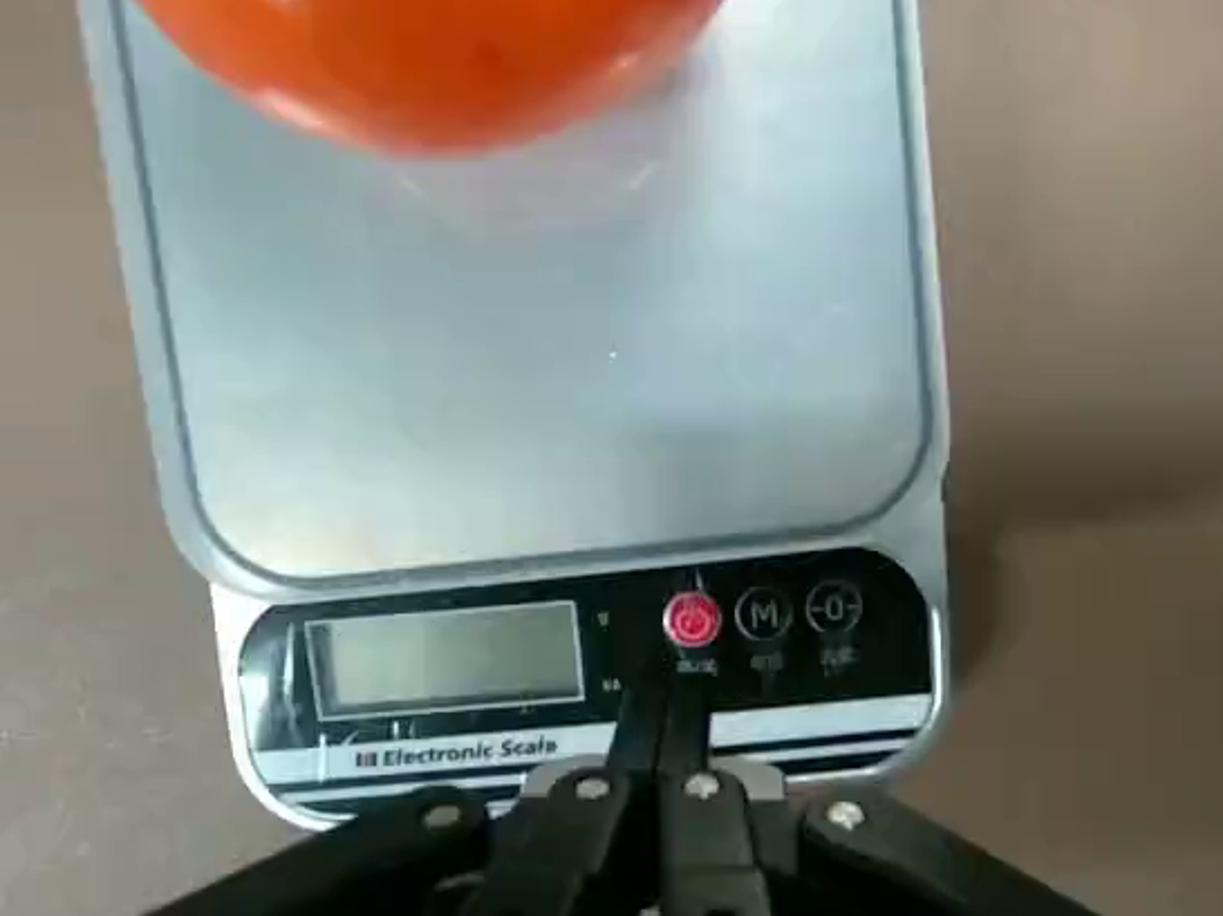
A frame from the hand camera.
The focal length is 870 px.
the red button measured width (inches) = 0.5
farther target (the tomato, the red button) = red button
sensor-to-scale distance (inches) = 6.2
